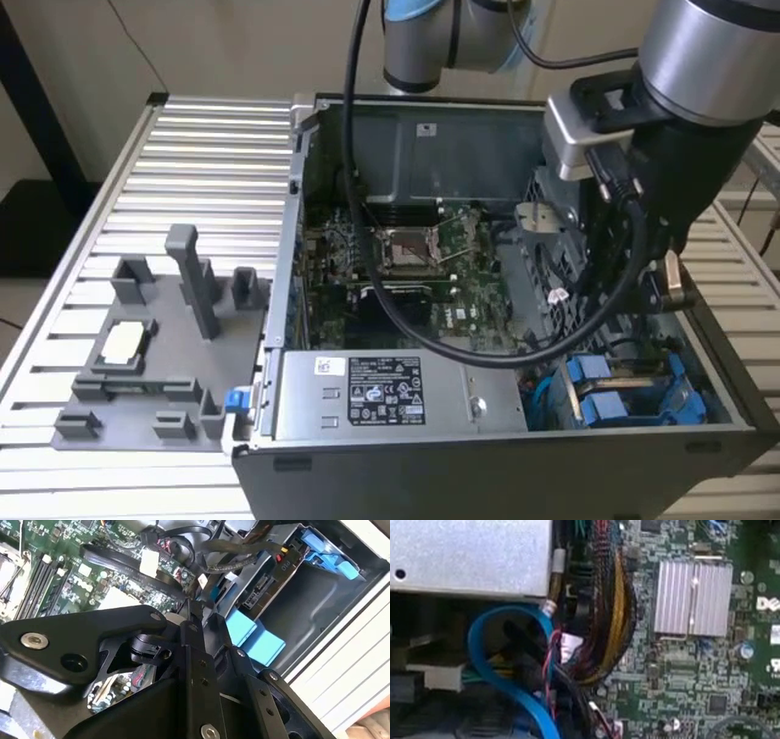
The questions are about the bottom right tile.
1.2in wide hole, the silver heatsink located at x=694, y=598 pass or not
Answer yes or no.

No.

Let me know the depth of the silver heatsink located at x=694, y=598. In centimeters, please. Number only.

30.6

